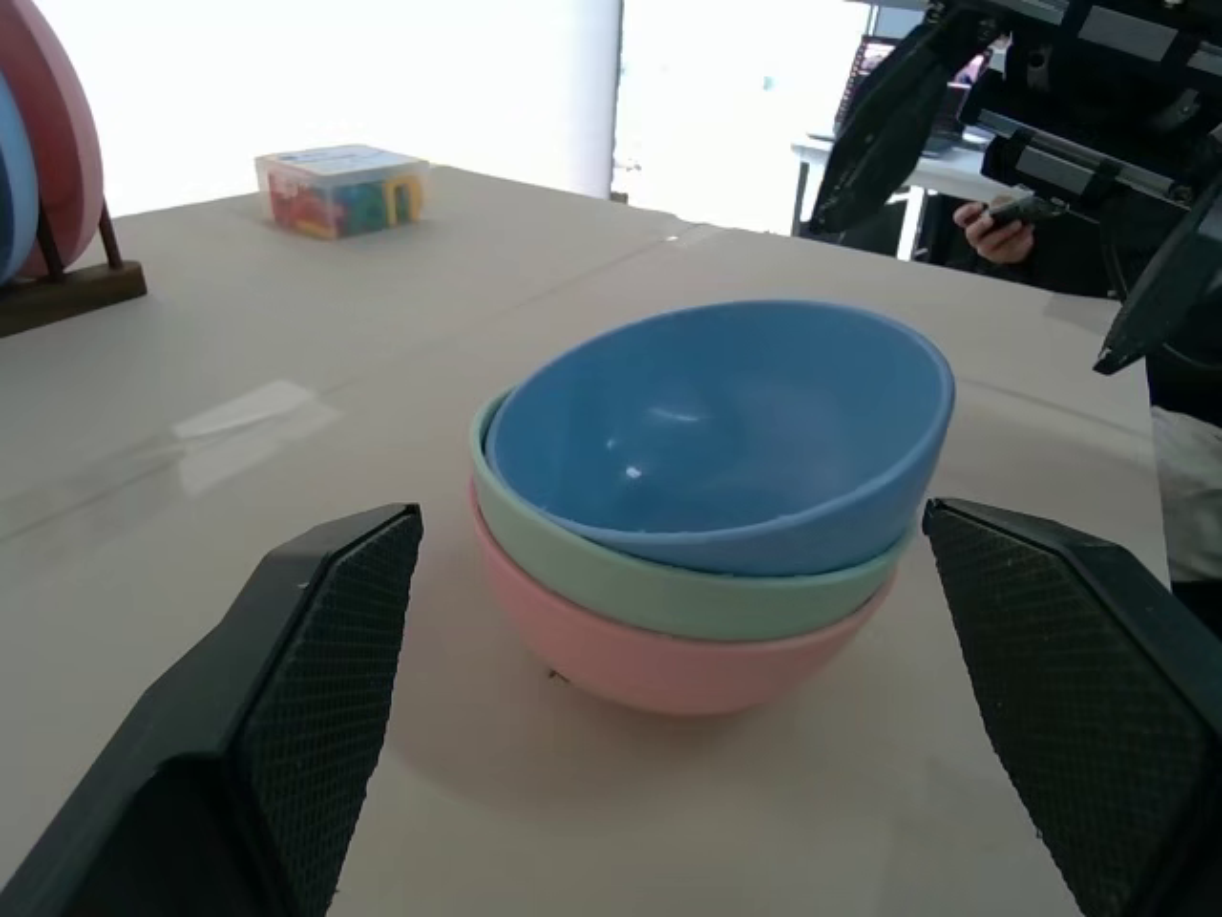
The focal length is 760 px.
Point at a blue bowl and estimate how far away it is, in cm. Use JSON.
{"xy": [732, 438], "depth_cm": 27.3}
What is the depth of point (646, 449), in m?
0.28
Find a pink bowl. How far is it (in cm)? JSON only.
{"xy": [646, 669], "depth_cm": 18.8}
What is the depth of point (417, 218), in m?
0.73
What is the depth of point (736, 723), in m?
0.23
